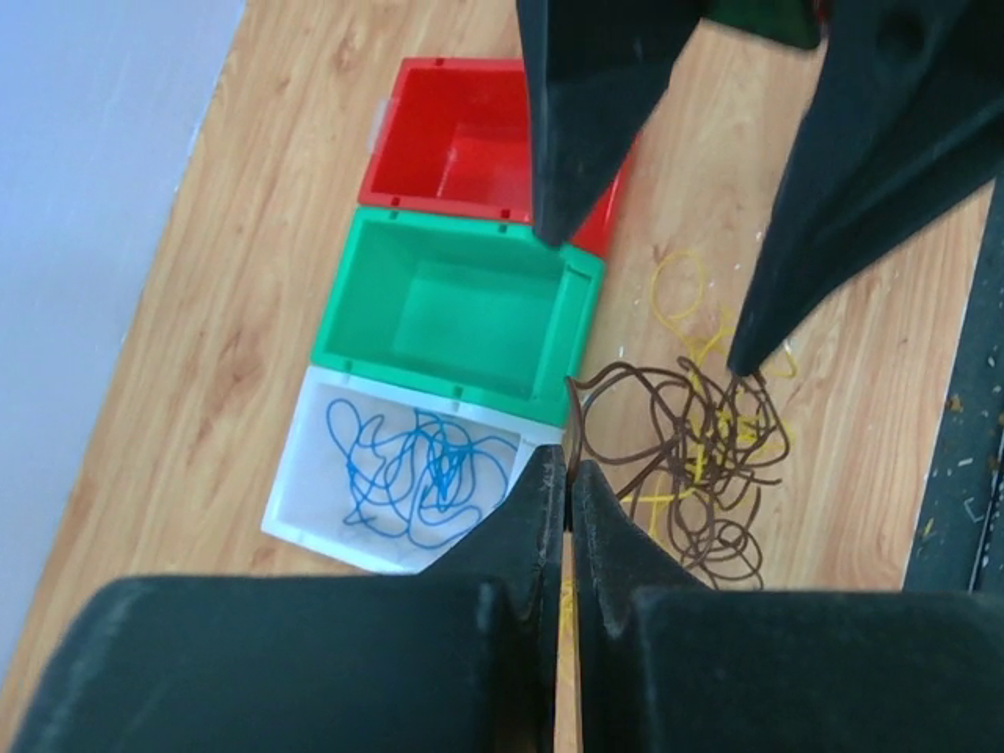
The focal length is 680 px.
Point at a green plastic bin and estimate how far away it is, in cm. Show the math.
Location: (460, 306)
Edges: (337, 274), (585, 337)
Span in pixels = √((585 - 337)² + (337 - 274)²) = 256 px
Actual span ≈ 18.4 cm
Depth = focal length × actual span / span in pixels = 680 × 18.4 / 256 = 48.9 cm
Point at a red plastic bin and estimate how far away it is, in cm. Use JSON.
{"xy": [451, 160], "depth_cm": 56.6}
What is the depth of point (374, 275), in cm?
51.0
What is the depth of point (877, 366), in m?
0.433
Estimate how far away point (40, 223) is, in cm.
56.7
